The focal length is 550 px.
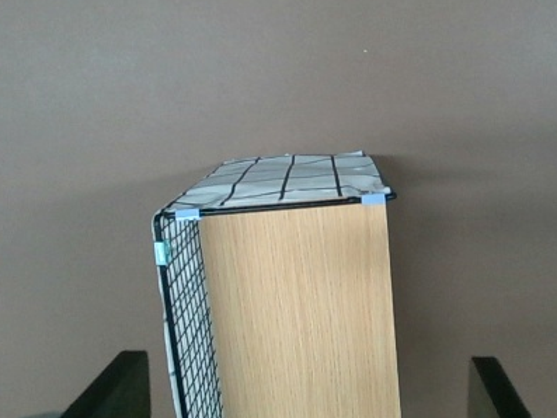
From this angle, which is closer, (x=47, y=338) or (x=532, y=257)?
(x=532, y=257)

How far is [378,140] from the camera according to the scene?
563 mm

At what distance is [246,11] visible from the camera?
547 millimetres

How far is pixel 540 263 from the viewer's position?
22.45 inches

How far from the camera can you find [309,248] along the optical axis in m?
0.402

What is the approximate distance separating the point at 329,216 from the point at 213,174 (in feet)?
0.601

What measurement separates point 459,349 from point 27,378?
481mm

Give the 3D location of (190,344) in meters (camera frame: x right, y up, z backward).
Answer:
(-0.059, -0.093, -0.389)

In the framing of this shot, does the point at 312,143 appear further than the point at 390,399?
Yes

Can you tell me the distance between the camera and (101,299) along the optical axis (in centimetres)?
61.9

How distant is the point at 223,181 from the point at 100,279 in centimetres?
22.0

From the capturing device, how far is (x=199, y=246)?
41.5 cm

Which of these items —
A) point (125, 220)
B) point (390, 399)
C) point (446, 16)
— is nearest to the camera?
point (390, 399)

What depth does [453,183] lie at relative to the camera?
562mm

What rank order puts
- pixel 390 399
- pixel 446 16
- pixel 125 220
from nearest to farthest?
pixel 390 399 → pixel 446 16 → pixel 125 220

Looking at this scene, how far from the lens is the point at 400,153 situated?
0.562 meters

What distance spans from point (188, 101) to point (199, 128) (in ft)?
0.096

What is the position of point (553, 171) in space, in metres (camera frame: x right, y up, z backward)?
(0.293, 0.039, -0.548)

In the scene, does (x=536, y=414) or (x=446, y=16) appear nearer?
(x=446, y=16)

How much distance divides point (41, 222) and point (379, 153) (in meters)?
0.365

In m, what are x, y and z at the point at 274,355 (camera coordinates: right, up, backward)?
(-0.002, -0.113, -0.429)

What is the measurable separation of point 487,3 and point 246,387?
0.429m

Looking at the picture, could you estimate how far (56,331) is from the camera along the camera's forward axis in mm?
630
